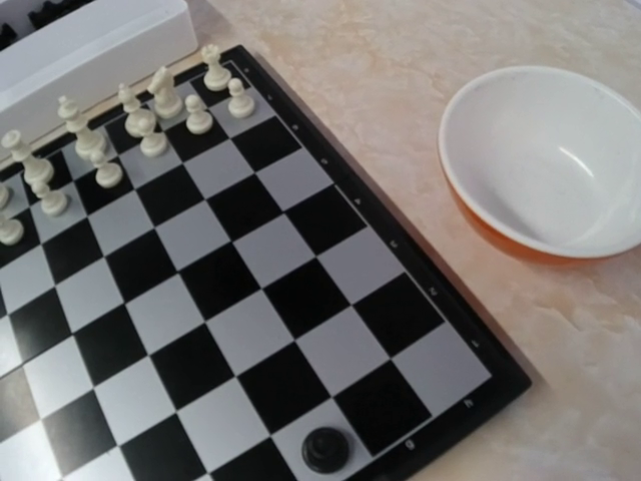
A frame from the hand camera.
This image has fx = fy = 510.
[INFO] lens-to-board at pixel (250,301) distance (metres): 0.245
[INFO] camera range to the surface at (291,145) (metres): 0.292
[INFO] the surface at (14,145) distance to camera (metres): 0.264
